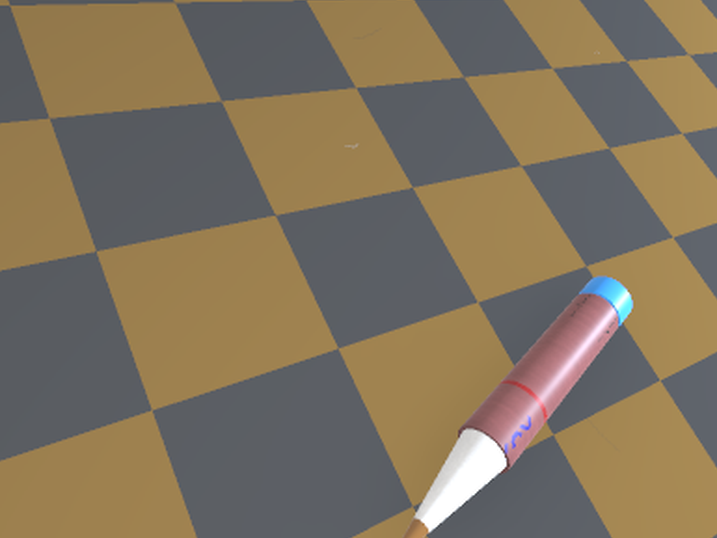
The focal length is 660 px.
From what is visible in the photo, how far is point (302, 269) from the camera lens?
0.696 ft

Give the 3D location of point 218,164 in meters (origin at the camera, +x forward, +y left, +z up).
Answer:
(0.228, 0.042, 0.034)

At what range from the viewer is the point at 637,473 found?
193 millimetres

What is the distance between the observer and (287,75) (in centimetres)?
25.7

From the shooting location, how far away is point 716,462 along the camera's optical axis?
0.200 metres

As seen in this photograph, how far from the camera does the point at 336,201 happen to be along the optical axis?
22.9cm

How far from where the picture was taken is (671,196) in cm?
26.7

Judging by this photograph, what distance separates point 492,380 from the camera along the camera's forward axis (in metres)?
0.202

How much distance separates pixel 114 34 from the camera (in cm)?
25.0
